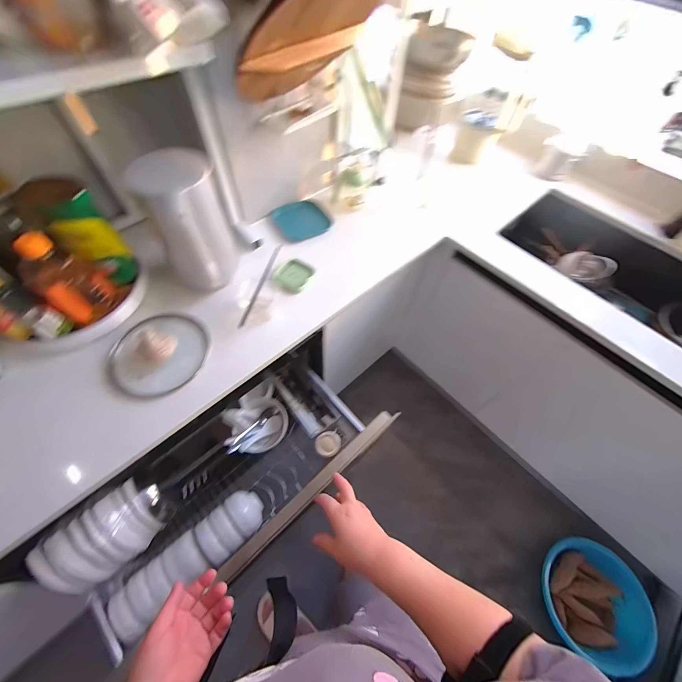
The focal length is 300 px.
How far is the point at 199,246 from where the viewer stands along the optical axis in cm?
55.2

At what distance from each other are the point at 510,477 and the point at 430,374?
1.731 ft

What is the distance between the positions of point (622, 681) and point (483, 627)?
1.22 meters

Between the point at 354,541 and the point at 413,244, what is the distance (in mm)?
727

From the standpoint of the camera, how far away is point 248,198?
30.23 inches

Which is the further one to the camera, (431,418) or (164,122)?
(431,418)

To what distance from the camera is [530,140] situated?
102.1cm

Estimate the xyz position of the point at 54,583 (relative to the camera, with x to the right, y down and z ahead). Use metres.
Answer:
(-0.568, 0.481, 0.593)

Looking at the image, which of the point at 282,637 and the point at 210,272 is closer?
the point at 282,637

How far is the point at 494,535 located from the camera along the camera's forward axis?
1.25 meters

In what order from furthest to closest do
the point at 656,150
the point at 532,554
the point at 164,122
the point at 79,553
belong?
the point at 532,554 → the point at 656,150 → the point at 164,122 → the point at 79,553

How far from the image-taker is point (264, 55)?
17.65 inches

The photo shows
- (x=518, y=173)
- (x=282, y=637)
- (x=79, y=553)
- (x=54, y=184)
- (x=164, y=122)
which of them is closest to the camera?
(x=282, y=637)

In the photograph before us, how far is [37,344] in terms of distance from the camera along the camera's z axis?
0.57m

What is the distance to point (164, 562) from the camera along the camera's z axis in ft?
2.23

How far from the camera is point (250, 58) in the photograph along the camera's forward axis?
1.435 feet

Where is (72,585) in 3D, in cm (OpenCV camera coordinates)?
(-55.4, 50.6, 61.9)

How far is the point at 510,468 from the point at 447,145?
1298 mm

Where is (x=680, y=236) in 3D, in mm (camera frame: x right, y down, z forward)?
(983, -302, 867)

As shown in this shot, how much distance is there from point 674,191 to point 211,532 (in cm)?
151.4

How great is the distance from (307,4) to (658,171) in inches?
40.37

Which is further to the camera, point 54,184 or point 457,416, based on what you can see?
point 457,416

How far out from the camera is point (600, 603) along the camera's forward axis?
1048mm
